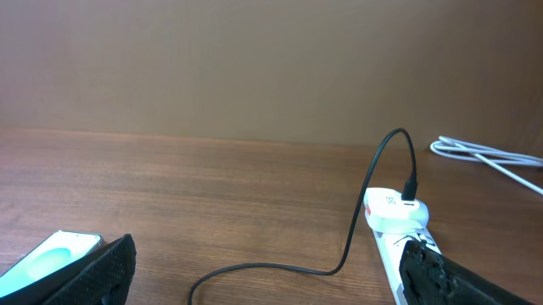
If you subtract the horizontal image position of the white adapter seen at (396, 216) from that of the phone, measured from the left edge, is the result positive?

no

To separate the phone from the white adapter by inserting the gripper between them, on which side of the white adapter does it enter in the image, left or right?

left

